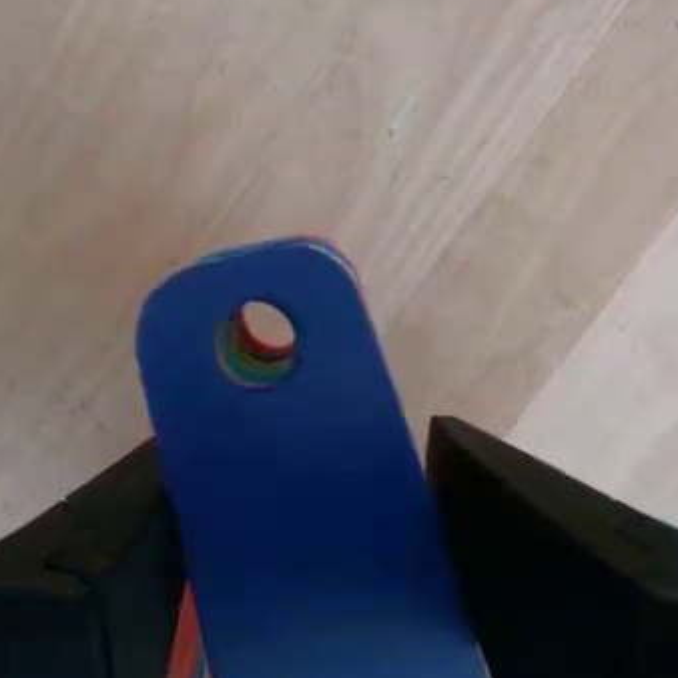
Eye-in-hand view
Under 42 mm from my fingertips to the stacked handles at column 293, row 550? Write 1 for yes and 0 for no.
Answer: 1
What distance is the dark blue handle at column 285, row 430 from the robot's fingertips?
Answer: about 33 mm
